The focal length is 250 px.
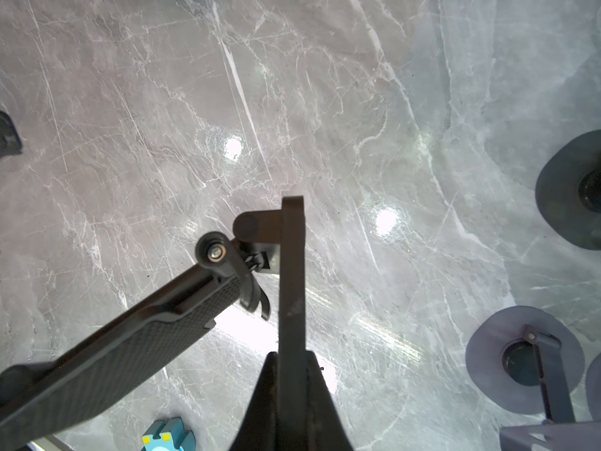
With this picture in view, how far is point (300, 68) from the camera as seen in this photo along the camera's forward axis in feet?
0.757

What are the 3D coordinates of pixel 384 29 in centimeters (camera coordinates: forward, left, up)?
(21.9, -7.2, 15.9)

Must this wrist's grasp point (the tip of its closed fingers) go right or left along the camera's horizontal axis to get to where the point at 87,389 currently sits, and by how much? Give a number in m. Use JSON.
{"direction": "left", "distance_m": 0.060}

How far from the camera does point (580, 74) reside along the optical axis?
0.203 meters

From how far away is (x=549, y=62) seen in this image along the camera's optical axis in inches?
8.09

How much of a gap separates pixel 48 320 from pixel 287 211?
0.379m

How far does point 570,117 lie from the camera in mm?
207

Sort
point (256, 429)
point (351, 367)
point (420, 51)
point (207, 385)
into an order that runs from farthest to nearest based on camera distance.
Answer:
point (207, 385) > point (351, 367) > point (420, 51) > point (256, 429)

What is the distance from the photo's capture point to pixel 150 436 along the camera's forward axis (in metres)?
0.264

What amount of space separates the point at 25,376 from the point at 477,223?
280mm

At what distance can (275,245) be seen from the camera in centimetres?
9.6

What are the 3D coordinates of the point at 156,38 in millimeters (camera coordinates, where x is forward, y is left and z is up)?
(248, 148, 177)

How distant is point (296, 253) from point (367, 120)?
18.4 cm

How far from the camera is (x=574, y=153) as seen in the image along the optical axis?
207mm

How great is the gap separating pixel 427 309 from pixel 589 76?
0.211 metres

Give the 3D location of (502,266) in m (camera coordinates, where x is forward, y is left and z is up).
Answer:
(0.222, -0.170, -0.032)

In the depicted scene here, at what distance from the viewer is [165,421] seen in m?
0.280

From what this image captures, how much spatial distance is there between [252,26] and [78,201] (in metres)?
0.258

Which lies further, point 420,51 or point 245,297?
point 420,51

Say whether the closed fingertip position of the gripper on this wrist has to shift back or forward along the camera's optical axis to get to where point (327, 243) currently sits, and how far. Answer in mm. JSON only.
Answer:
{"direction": "forward", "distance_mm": 144}

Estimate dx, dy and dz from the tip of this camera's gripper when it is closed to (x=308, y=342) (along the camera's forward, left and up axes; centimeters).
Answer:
(15.4, -1.0, -5.7)

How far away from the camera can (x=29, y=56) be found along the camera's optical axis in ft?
0.886

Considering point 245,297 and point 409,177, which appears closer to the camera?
point 245,297

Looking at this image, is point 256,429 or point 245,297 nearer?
point 256,429

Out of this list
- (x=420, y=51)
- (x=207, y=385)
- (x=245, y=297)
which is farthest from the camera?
(x=207, y=385)

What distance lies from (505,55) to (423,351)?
0.243 meters

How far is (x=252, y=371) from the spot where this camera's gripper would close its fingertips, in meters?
0.194
